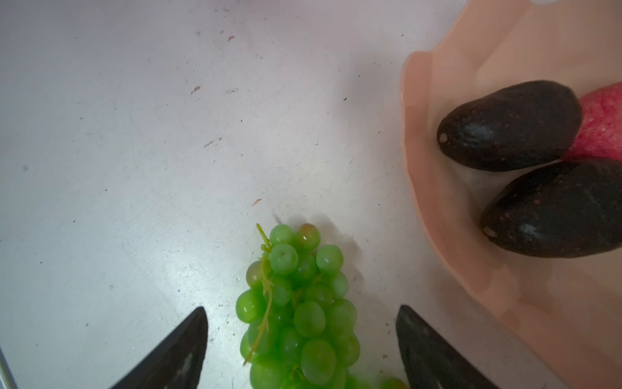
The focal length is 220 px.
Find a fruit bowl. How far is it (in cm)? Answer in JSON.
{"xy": [510, 42], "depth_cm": 18.4}
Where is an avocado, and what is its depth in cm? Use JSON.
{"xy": [512, 130], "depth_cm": 14.9}
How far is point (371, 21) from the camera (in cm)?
22.8
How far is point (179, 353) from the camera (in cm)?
7.2
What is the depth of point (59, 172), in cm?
19.6
